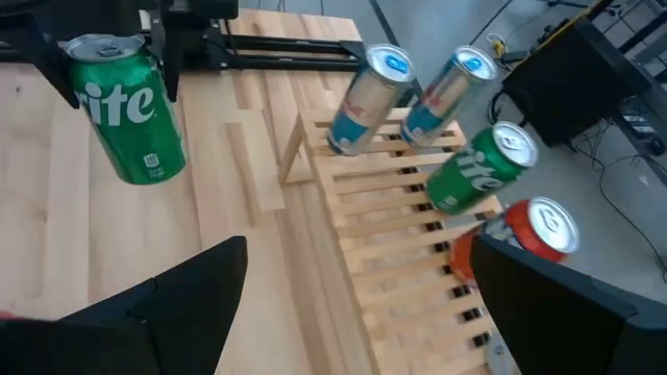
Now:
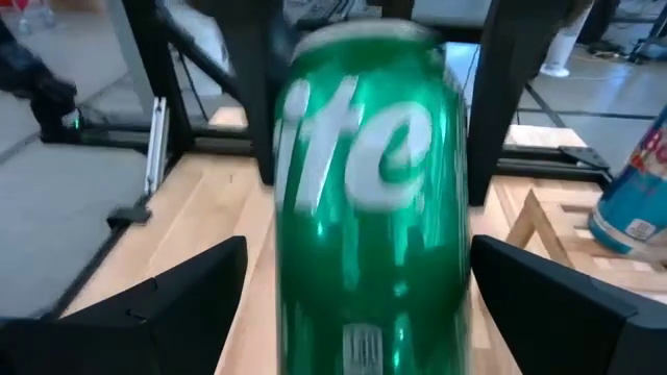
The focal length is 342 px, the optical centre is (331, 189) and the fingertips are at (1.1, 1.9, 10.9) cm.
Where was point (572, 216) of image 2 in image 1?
[320, 130]
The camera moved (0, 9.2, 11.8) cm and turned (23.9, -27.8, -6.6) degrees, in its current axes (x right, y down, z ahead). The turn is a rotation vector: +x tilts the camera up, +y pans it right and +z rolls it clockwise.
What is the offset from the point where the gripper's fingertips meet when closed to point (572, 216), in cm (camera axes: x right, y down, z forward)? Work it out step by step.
Same point in image 1: (320, 130)
Lens distortion: small
Without the rotation = (320, 130) rotated by (-23.9, 27.8, 6.6) degrees = (500, 289)
Disparity in y = 289 - 216 = 73 px
Pixels from centre = 289 - 189 = 100 px
Depth = (focal length * move down - pixels from centre * move ahead) / disparity = (342 * 9.2 - 100 * 11.8) / 73 = (3146.4 - 1180) / 73 = 1966.4 / 73 = 26.9 cm
Right of the camera ≈ 19.2 cm
Down from the camera ≈ 2.1 cm
Offset = (right, down, depth) - fingertips = (19.2, 2.1, 26.9) - (1.1, 1.9, 10.9) = (18.1, 0.2, 16.0) cm
Between the fingers? no
